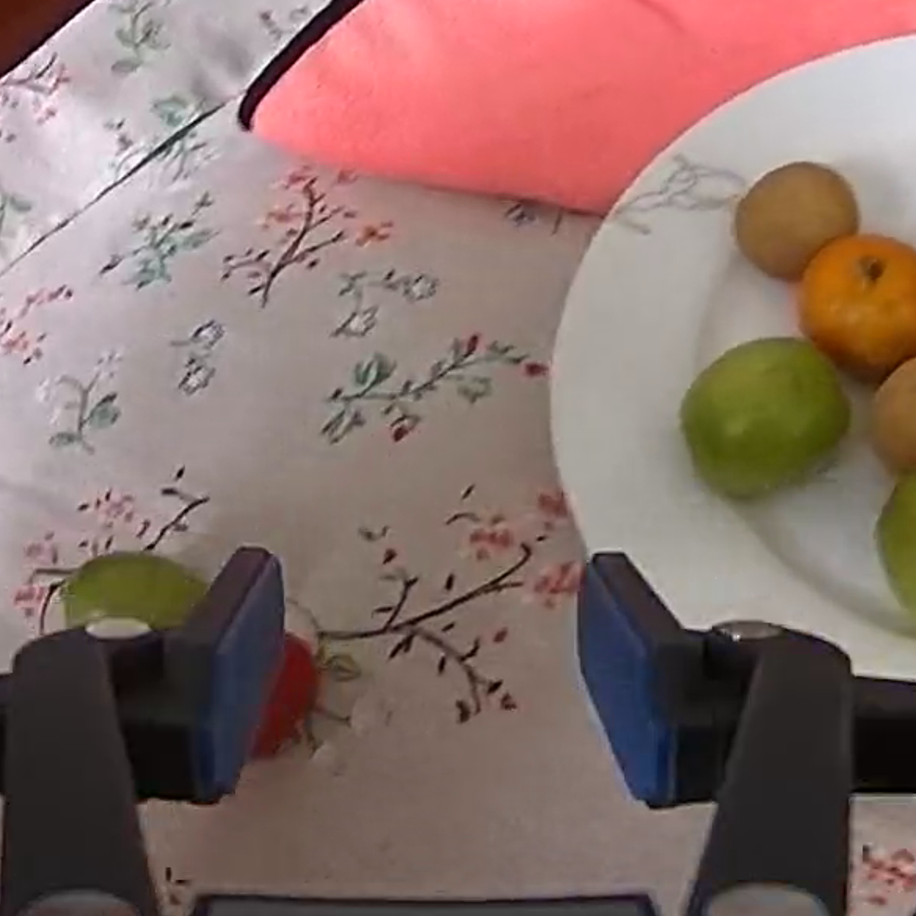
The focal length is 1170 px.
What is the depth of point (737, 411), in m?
0.22
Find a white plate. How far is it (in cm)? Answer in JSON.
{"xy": [910, 115], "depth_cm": 28.2}
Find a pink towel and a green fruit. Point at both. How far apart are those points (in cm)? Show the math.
Pink towel: pixel (518, 52), depth ≈ 33.7 cm
Green fruit: pixel (763, 421), depth ≈ 21.8 cm
Difference in the image plane ≈ 10.3 cm
Depth difference = 33.7 - 21.8 = 11.9 cm
Distance = √(difference in the image plane² + depth difference²) = √(10.3² + 11.9²) = 15.7 cm
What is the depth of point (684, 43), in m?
0.32
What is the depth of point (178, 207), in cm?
38.6
